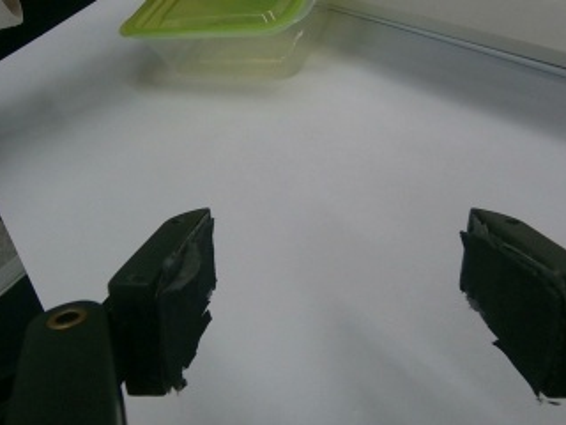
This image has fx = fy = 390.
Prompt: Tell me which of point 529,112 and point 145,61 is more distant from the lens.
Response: Checking point 529,112 against point 145,61, the farther from the camera turns out to be point 145,61.

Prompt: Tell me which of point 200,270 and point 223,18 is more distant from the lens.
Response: Checking point 200,270 against point 223,18, the farther from the camera turns out to be point 223,18.

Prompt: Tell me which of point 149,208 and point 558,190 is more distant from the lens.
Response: Checking point 149,208 against point 558,190, the farther from the camera turns out to be point 149,208.

